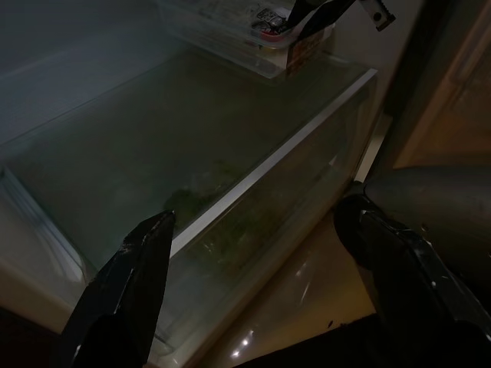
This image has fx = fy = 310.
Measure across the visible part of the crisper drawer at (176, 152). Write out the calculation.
Real size ≈ 42.6 cm
Edge pixels: (107, 93), (291, 250)
Size in the image = √((291 − 107)² + (250 − 93)²) = 242 px
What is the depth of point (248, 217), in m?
0.455
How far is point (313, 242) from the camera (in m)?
0.691
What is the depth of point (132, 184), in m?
0.386
